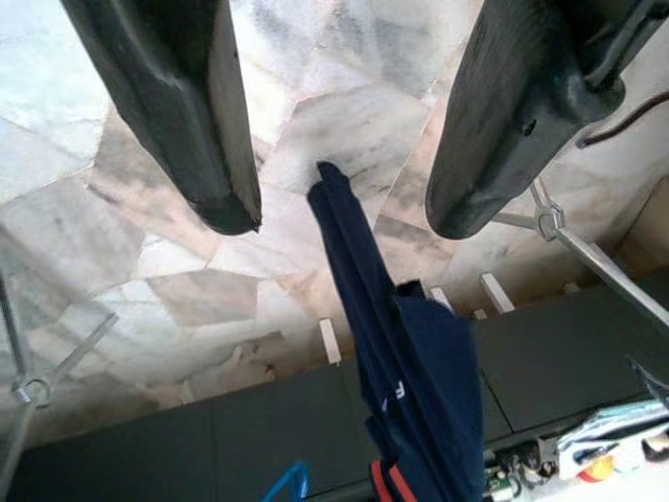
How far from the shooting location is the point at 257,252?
1.069 meters

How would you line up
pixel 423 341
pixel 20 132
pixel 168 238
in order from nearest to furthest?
pixel 423 341
pixel 20 132
pixel 168 238

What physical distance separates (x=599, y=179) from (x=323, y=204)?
84.9cm

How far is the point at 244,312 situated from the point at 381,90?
735 mm

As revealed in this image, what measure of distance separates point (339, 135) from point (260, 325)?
26.86 inches

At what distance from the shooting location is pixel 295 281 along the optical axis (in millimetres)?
1193

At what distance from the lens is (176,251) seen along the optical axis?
998mm

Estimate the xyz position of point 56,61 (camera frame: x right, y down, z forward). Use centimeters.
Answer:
(-44.1, -30.8, 66.2)

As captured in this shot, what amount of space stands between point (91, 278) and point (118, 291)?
0.073 meters

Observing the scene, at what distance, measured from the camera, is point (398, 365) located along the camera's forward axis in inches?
22.28

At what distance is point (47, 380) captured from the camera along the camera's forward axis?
823 mm

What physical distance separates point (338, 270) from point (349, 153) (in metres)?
0.287

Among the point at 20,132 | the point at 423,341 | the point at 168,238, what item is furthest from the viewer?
the point at 168,238

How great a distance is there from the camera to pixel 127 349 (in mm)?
1227

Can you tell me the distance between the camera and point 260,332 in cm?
133.3

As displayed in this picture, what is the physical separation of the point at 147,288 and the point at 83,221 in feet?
0.814

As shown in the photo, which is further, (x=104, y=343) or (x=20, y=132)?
(x=104, y=343)

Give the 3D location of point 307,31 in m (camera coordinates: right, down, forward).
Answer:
(-0.046, -0.382, 0.714)

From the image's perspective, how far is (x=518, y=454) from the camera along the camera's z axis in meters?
1.027

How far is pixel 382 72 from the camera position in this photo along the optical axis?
0.799m

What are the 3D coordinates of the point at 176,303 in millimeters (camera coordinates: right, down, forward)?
(-430, 130, 1134)

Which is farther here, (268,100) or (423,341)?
(268,100)
